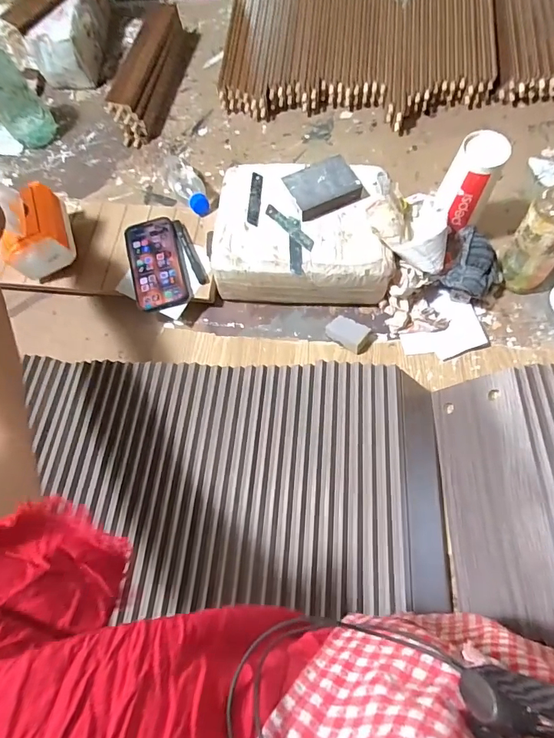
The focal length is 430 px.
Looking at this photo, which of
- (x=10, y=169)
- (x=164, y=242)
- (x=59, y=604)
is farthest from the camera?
(x=10, y=169)

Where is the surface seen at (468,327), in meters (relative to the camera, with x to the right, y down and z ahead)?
(0.294, -0.063, 0.656)

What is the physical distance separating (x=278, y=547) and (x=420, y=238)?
44.1 centimetres

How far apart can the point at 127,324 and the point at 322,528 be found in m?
0.45

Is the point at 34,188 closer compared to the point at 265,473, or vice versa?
the point at 265,473

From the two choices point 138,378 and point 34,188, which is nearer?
point 138,378

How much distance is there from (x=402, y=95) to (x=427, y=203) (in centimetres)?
31.7

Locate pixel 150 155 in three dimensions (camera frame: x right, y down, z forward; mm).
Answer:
(-246, -414, 828)

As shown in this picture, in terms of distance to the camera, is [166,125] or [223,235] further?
[166,125]

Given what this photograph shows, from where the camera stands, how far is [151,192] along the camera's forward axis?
799mm

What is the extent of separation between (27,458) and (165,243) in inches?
18.73

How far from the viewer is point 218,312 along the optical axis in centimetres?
69.4

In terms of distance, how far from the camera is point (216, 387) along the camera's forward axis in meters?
0.53

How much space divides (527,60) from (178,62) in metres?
0.67

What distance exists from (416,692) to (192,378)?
0.41m

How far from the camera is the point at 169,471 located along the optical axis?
49.0 centimetres

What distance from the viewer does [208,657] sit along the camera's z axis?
0.19 m

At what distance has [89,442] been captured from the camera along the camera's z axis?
51.0 cm

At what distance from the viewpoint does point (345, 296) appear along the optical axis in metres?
0.66

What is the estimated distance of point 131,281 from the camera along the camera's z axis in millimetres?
674

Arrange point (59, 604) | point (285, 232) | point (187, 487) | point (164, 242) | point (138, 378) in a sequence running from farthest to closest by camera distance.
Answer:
point (164, 242), point (285, 232), point (138, 378), point (187, 487), point (59, 604)

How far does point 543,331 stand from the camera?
0.66 meters

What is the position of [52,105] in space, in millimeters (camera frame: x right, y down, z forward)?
(-456, -535, 867)
